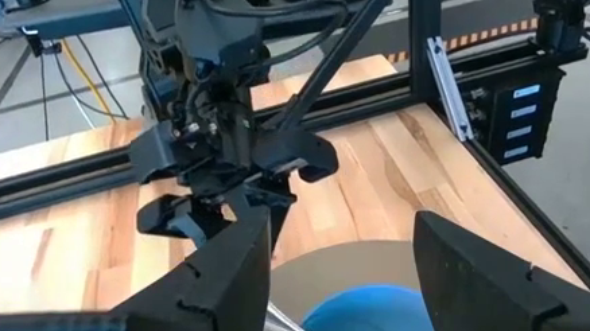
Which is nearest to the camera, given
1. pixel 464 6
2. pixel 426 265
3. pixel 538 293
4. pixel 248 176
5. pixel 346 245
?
pixel 538 293

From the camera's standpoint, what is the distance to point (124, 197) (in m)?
0.629

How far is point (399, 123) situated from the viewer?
2.121ft

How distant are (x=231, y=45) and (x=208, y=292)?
27.9 cm

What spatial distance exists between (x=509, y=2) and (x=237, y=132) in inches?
108.91

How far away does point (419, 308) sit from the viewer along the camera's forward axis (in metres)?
0.360

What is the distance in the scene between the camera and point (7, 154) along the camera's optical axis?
75.6 cm

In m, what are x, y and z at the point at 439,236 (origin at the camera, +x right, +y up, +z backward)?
(0.030, -0.014, -0.088)

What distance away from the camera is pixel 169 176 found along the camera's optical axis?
1.100 ft

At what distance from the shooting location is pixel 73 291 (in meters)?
0.517

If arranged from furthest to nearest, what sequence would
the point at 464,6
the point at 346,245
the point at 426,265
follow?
the point at 464,6
the point at 346,245
the point at 426,265

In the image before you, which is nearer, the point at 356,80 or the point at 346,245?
the point at 346,245

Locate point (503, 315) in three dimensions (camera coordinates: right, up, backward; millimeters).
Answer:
(32, -23, -66)

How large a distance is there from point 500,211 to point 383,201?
134 millimetres

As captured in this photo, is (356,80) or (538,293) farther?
(356,80)

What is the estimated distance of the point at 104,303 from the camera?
0.496 meters

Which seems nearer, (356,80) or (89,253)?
(89,253)

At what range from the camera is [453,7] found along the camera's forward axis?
261.1cm

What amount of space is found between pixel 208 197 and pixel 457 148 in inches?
14.69

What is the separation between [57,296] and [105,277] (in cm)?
5.6

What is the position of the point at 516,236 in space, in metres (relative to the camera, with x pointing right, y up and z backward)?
(0.240, -0.076, -0.465)

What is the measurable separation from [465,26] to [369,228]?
7.425 feet

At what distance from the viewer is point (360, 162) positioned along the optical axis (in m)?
0.597
